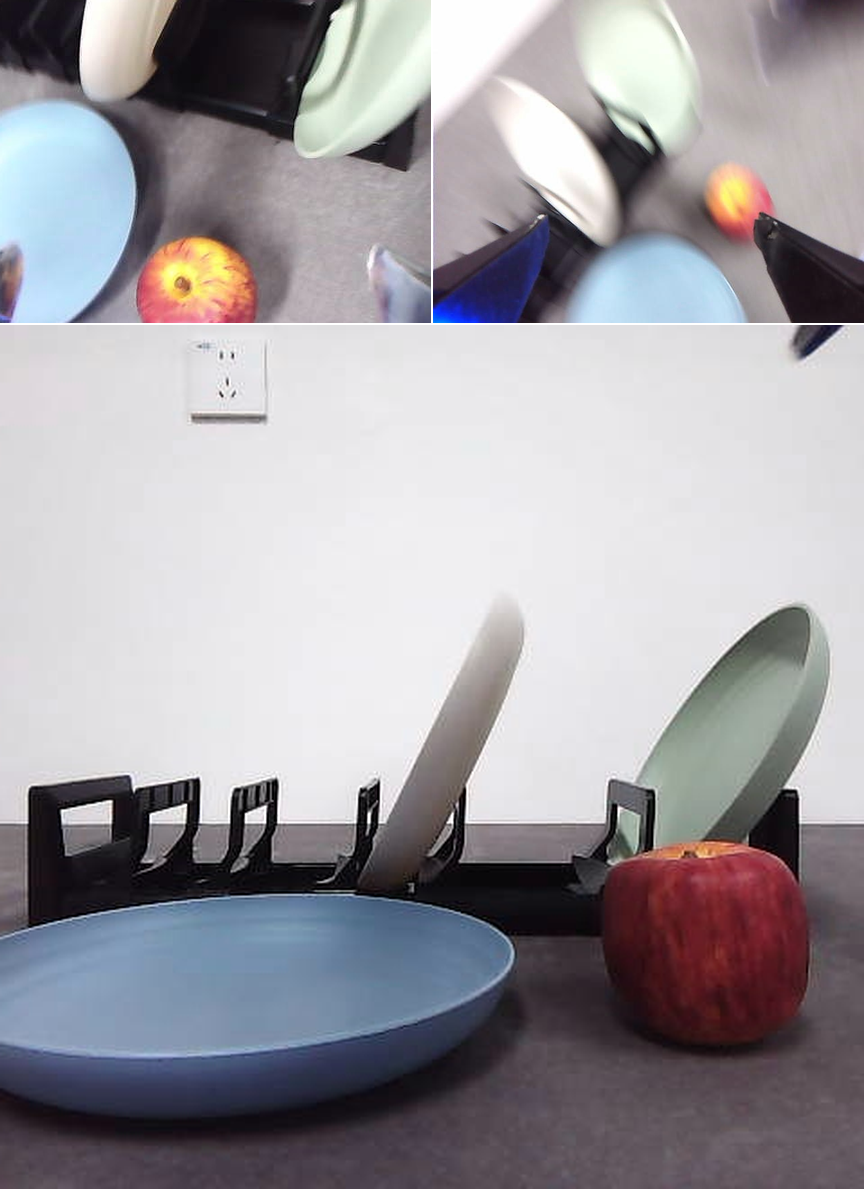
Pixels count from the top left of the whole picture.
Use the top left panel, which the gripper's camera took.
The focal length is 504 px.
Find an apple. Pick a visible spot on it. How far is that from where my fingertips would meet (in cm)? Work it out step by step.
Where the fingertips would meet: pixel (199, 259), depth ≈ 13.4 cm
Apple: pixel (197, 294), depth ≈ 29.4 cm
Ahead = object depth − fingertip depth = 29.4 − 13.4 = 16.0 cm
Right of the fingertips ≈ -0.2 cm
Down from the fingertips ≈ 5.1 cm
Distance = √(ahead² + right² + down²) = √(16.0² + (-0.2)² + 5.1²) = 16.8 cm
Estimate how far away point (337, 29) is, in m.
0.383
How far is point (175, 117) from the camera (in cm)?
42.1
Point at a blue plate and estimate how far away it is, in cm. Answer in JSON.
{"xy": [24, 214], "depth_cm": 42.5}
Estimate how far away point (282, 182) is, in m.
0.370
